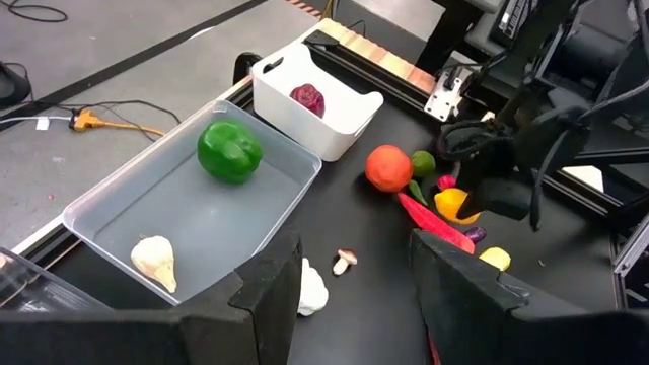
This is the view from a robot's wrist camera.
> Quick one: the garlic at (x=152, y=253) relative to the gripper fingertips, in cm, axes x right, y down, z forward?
(-20.2, 5.6, 24.9)
